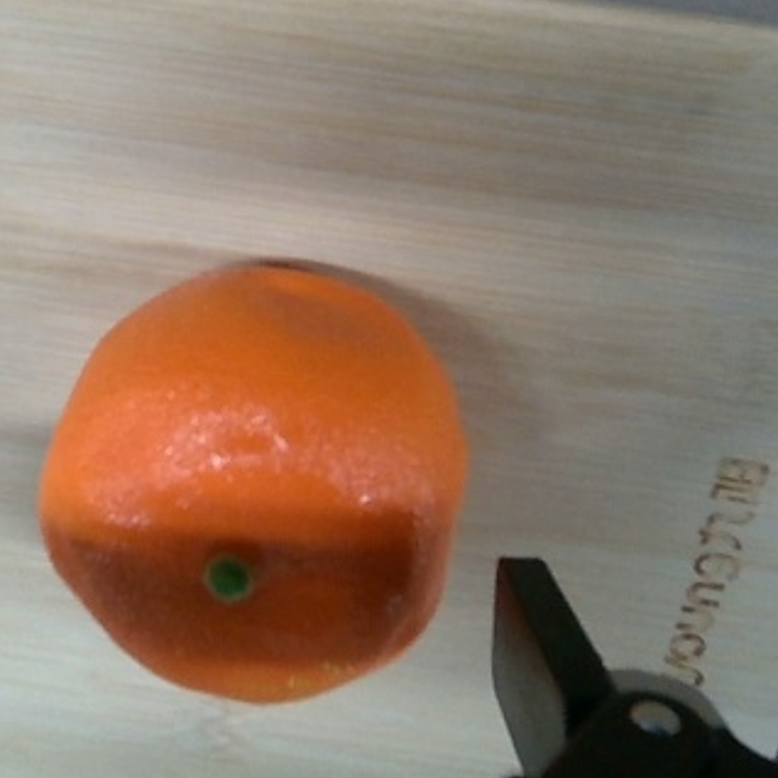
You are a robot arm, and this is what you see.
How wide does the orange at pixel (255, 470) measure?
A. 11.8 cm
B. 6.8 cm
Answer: B. 6.8 cm
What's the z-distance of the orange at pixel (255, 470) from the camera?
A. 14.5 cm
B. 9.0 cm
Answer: A. 14.5 cm
